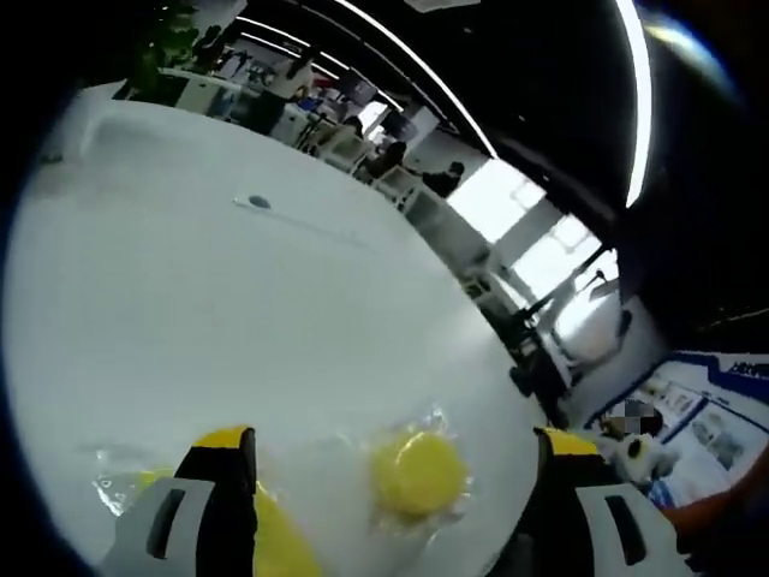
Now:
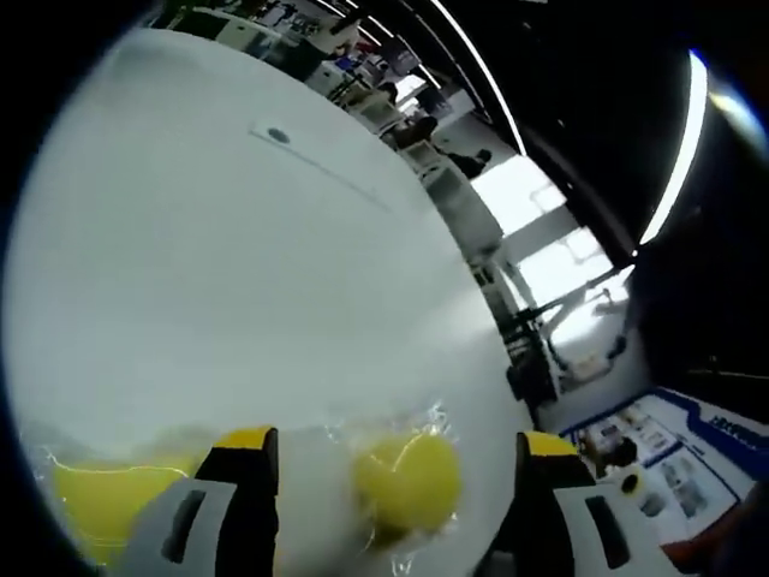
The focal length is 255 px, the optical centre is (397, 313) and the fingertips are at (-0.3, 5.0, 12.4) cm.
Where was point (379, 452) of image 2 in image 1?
[383, 452]
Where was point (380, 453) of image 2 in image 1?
[384, 453]
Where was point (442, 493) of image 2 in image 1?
[447, 482]
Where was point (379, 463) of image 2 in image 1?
[383, 461]
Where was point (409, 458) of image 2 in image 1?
[409, 454]
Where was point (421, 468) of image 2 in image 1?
[422, 462]
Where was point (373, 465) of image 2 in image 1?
[379, 463]
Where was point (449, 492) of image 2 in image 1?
[454, 481]
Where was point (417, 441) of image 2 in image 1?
[416, 440]
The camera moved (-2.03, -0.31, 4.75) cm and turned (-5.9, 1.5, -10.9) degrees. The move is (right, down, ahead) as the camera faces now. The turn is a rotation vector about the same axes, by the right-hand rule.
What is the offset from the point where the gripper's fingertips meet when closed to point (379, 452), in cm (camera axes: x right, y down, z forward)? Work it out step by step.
Same point in image 1: (383, 452)
Lens distortion: noticeable, but triangulation still works here
Corrected for the turn = (383, 452) rotated by (5.9, -1.5, 10.9) degrees = (355, 415)
Parallax in y = 415 − 452 = -37 px
Pixels from centre = 415 − 313 = 102 px
Depth = (focal length × move down − pixels from centre × move ahead) ÷ parallax = (255 × (-0.31) − 102 × 4.75) ÷ (-37) = (-79.05 − 484.5) ÷ (-37) = -563.55 ÷ (-37) = 15.2 cm
Right of the camera ≈ -1.3 cm
Down from the camera ≈ 9.3 cm
Offset = (right, down, depth) − fingertips = (-1.3, 9.3, 15.2) − (-0.3, 5.0, 12.4) = (-1.0, 4.3, 2.8) cm
Between the fingers? no
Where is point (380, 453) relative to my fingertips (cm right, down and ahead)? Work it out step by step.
Same point in image 1: (384, 453)
Lens distortion: noticeable, but triangulation still works here
Corrected for the turn = (384, 453) rotated by (5.9, -1.5, 10.9) degrees = (355, 416)
Parallax in y = 416 − 453 = -37 px
Pixels from centre = 416 − 313 = 103 px
Depth = (focal length × move down − pixels from centre × move ahead) ÷ parallax = (255 × (-0.31) − 103 × 4.75) ÷ (-37) = (-79.05 − 489.25) ÷ (-37) = -568.3 ÷ (-37) = 15.4 cm
Right of the camera ≈ -1.2 cm
Down from the camera ≈ 9.5 cm
Offset = (right, down, depth) − fingertips = (-1.2, 9.5, 15.4) − (-0.3, 5.0, 12.4) = (-0.9, 4.5, 3.0) cm
Between the fingers? no
